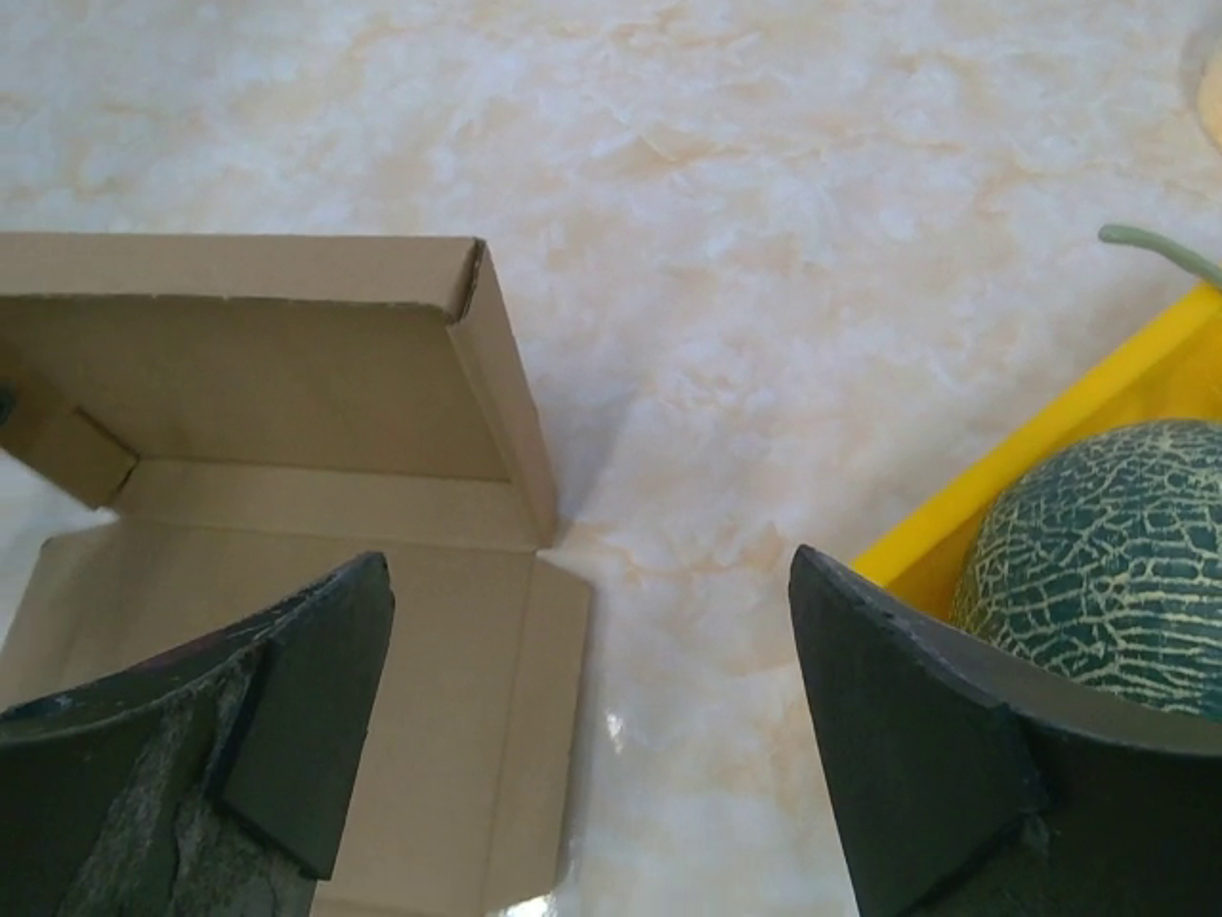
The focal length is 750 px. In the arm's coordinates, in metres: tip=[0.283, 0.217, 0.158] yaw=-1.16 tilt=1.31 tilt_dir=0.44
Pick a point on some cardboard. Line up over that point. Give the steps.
Cardboard: pixel (287, 405)
Where the gripper would land: (644, 682)
Offset right in the picture ≈ -0.128 m
Offset up in the picture ≈ 0.095 m
Picture right, in the arm's axes = (cos(yaw), sin(yaw)) = (cos(-1.16), sin(-1.16)) = (0.399, -0.917)
Picture up, in the arm's axes = (-sin(yaw), cos(yaw)) = (0.917, 0.399)
Move = offset right · picture right + offset up · picture up = -0.128 · (0.399, -0.917) + 0.095 · (0.917, 0.399) = (0.036, 0.155) m
New position = tip + move = (0.283, 0.217) + (0.036, 0.155) = (0.319, 0.372) m
Distance to move = √(0.036² + 0.155²) = 0.159 m
Lined up before moving (within 0.02 m)? 0.159 ≥ 0.02, so no
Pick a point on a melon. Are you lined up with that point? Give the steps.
Melon: pixel (1093, 568)
Where the gripper would land: (644, 682)
Offset right in the picture ≈ 0.114 m
Offset up in the picture ≈ 0.007 m
Picture right, in the arm's axes = (cos(yaw), sin(yaw)) = (cos(-1.16), sin(-1.16)) = (0.399, -0.917)
Picture up, in the arm's axes = (-sin(yaw), cos(yaw)) = (0.917, 0.399)
Move = offset right · picture right + offset up · picture up = 0.114 · (0.399, -0.917) + 0.007 · (0.917, 0.399) = (0.052, -0.102) m
New position = tip + move = (0.283, 0.217) + (0.052, -0.102) = (0.335, 0.115) m
Distance to move = √(0.052² + (-0.102)²) = 0.114 m
Lined up (within 0.02 m)? 0.114 ≥ 0.02, so no
